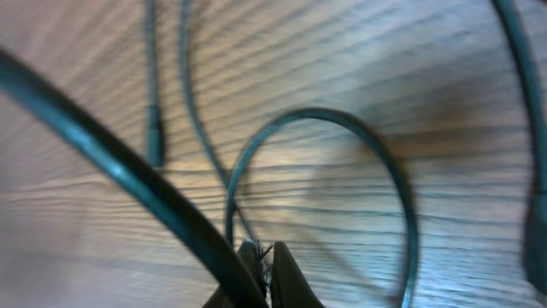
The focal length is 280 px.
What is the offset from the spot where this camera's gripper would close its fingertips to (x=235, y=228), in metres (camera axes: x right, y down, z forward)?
(-0.021, 0.009, 0.068)

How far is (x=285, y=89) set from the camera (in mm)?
129

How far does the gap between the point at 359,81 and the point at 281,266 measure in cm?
8.0

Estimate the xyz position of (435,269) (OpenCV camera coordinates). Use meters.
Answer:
(0.070, 0.050, 0.117)

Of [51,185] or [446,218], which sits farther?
[51,185]

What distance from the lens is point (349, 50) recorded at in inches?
4.46

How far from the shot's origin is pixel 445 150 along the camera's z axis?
0.347ft

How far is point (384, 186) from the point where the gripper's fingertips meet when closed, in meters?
0.058

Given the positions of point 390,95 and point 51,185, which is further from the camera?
point 51,185

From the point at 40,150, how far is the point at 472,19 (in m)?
0.318

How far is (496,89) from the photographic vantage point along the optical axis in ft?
0.311

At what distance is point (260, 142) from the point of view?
0.142 m

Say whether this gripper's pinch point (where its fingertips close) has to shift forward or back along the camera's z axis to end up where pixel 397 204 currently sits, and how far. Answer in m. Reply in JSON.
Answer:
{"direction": "forward", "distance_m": 0.024}

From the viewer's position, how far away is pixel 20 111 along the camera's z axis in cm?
24.8

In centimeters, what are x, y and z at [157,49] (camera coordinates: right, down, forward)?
(-6.5, -6.0, 15.9)

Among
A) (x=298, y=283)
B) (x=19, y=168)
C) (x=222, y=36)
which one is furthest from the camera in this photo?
(x=19, y=168)

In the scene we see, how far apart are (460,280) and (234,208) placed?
4.39 inches

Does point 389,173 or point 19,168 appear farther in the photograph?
point 19,168

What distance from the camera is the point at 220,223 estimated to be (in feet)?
0.548

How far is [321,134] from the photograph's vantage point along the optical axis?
0.415 ft

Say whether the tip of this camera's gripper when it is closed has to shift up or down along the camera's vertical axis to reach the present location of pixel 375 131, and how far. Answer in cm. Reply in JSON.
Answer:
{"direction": "up", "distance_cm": 4.4}

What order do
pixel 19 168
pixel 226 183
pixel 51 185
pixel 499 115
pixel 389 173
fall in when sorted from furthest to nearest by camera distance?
1. pixel 19 168
2. pixel 51 185
3. pixel 226 183
4. pixel 389 173
5. pixel 499 115

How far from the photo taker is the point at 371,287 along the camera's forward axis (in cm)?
13.3

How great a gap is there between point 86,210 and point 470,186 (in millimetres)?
269

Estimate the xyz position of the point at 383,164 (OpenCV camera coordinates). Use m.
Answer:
(0.048, 0.005, 0.117)

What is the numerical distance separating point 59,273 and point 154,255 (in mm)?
164
